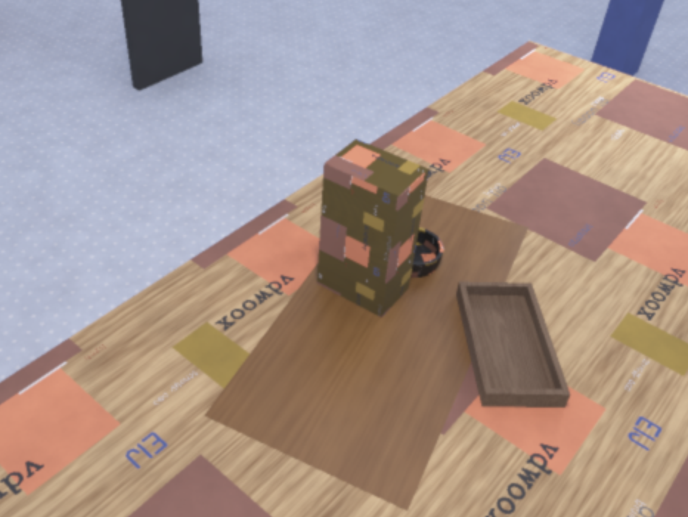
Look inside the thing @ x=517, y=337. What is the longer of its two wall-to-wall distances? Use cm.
16
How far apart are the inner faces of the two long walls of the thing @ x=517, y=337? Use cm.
8
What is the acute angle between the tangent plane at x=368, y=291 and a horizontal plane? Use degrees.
90
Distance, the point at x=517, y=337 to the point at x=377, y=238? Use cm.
22
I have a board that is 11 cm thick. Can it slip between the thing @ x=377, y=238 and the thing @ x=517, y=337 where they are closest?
No
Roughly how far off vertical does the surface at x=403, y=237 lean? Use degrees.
0
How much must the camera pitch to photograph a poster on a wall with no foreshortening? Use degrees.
42
